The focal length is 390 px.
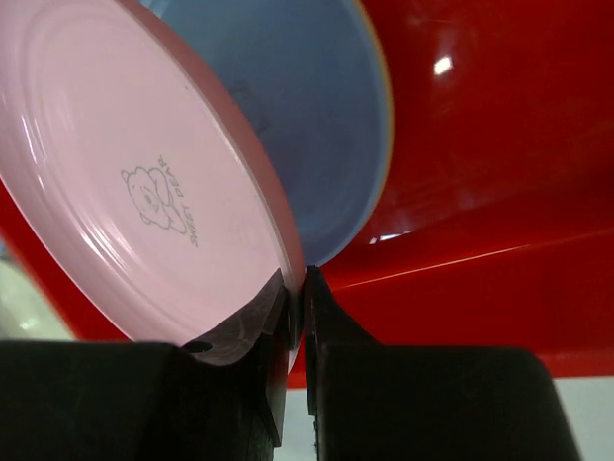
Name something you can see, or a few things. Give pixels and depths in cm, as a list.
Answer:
- blue plate (315, 120): 20.3 cm

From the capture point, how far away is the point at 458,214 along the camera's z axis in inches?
8.36

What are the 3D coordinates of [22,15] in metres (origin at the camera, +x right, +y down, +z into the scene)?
(-0.110, -0.083, 0.149)

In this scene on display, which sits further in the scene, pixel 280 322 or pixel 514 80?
pixel 514 80

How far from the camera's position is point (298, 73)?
0.196 meters

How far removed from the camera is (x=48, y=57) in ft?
0.525

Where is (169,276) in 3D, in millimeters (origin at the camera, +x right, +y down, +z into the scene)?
(-76, 25, 216)

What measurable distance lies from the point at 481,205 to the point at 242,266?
0.422 feet

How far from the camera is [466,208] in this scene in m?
0.209

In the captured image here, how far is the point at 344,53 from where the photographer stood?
0.574 feet

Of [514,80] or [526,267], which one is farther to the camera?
[526,267]

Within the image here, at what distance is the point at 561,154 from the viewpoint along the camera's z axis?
0.577 ft

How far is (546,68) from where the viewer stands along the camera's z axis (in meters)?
0.163

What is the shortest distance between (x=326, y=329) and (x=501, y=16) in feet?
0.521

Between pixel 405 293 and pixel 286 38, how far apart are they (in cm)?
15.7

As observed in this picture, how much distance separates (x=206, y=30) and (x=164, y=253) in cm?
12.3

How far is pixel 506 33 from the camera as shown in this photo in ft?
0.539
